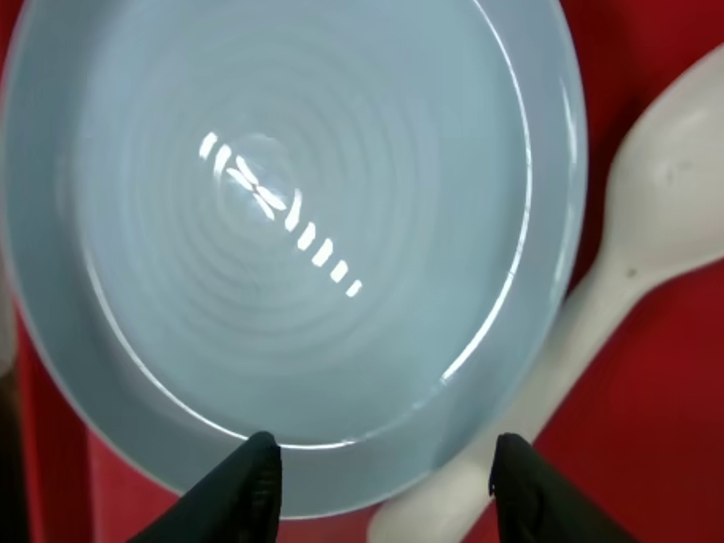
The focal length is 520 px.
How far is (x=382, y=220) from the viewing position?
14.1cm

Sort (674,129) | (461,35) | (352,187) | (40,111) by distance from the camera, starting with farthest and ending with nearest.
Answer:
1. (40,111)
2. (352,187)
3. (461,35)
4. (674,129)

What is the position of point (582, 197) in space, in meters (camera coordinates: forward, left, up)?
(0.106, -0.046, 0.016)

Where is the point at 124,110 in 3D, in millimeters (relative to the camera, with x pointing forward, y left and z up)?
(175, 79, 54)

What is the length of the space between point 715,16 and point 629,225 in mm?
50

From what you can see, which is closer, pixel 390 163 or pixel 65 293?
pixel 390 163

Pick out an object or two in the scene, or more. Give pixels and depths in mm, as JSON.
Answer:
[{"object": "white spoon", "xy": [645, 257], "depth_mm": 108}]

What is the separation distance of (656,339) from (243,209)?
0.119 m

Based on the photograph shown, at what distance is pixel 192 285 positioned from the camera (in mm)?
171

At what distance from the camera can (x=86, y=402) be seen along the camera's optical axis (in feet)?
0.563

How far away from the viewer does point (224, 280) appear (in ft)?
0.544

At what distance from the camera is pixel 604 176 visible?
11.9 centimetres

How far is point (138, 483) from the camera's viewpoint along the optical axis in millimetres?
189

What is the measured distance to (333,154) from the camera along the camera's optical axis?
14.6 centimetres

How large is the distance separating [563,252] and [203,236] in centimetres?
11.1

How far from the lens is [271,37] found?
15.1cm

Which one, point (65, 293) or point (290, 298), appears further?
point (65, 293)

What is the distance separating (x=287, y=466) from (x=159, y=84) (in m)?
0.127
